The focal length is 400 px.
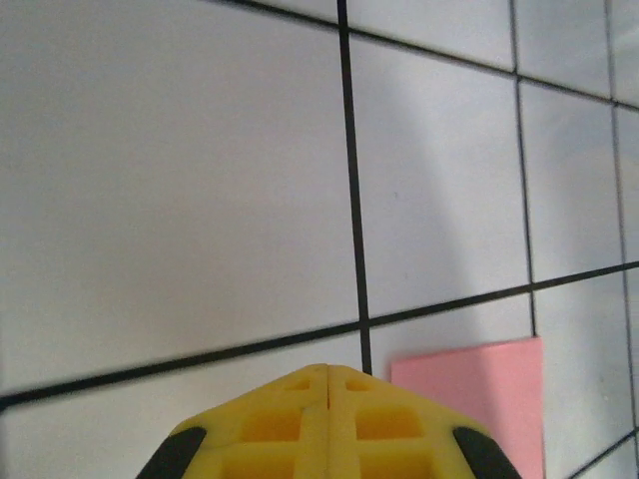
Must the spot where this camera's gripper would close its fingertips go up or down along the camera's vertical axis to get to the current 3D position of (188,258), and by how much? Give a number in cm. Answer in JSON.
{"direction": "up", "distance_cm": 3.0}

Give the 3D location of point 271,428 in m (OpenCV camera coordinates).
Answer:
(-0.009, 0.035, 0.073)

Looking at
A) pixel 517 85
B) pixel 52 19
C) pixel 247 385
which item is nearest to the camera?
pixel 52 19

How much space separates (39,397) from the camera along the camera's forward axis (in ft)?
0.283

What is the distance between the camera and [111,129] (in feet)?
0.312

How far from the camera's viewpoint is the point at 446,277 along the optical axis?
155 millimetres

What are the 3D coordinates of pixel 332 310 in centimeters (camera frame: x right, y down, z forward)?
(0.5, 2.2, 12.7)

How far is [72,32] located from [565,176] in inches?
8.62

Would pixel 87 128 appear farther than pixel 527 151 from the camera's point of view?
No

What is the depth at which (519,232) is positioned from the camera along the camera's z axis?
18.1cm

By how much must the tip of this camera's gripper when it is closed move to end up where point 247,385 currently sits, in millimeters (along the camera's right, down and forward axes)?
(-21, 6, 17)

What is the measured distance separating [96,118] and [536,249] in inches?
7.37

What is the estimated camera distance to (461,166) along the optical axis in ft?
0.529

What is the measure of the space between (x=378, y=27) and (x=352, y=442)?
135 mm

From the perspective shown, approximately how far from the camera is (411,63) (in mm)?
148

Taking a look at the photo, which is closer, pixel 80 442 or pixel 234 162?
pixel 80 442

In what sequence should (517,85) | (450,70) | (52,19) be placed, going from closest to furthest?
(52,19), (450,70), (517,85)

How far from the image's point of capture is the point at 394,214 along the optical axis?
14.2cm

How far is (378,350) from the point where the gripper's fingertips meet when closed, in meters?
0.047

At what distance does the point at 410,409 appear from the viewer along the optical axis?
0.071 meters

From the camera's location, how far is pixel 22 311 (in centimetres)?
8.5

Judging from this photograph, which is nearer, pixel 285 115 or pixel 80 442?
pixel 80 442

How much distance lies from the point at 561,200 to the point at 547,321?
0.206ft

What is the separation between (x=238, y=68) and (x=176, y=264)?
0.058m

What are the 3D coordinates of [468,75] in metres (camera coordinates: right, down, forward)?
(0.064, -0.070, 0.166)

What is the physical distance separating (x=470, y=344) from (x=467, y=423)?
0.339ft

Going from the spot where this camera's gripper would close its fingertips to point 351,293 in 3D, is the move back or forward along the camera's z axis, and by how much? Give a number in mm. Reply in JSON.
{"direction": "forward", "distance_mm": 37}
